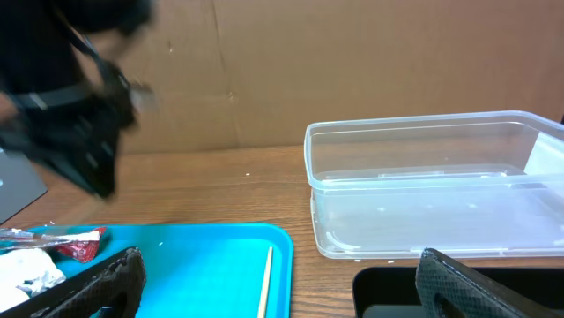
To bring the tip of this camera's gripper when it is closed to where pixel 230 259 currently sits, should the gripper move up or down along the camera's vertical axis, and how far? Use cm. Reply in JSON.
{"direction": "down", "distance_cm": 8.9}

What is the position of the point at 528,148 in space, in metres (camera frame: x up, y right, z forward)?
(0.013, 0.363, 0.413)

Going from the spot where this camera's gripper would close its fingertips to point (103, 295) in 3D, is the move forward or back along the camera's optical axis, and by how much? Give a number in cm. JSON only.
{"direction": "back", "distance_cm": 2.1}

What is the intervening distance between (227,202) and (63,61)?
294 mm

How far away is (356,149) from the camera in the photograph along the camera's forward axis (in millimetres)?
454

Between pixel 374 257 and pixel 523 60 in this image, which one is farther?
pixel 523 60

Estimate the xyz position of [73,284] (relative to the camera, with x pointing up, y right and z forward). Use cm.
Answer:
(-3.0, -4.8, 6.7)

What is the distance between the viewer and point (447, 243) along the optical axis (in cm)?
33.4

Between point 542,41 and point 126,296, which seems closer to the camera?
point 126,296

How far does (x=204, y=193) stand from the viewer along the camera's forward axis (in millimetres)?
497

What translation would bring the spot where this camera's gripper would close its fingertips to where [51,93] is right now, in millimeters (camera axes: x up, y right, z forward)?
(86, -181, 131)

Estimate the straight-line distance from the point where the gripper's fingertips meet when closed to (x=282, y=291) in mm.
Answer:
220

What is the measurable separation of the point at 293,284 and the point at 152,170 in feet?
1.394

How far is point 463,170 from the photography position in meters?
0.467

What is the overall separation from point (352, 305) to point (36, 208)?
0.558 metres

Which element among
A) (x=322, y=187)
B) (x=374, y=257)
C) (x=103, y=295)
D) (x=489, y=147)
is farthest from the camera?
(x=489, y=147)

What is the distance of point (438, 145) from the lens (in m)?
0.444

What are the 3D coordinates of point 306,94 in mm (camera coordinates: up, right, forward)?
(129, 55, 589)

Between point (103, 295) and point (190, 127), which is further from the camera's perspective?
point (190, 127)

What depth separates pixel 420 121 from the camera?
421mm

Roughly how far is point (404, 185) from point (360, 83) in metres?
0.327

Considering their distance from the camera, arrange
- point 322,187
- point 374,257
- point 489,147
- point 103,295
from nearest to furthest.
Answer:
point 103,295 → point 322,187 → point 374,257 → point 489,147

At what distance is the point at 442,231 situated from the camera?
35.3cm

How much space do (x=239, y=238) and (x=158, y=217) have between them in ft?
0.496

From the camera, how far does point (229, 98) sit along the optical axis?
1.984 ft

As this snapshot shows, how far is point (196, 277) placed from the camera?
0.328 meters

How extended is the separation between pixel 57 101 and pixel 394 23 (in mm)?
519
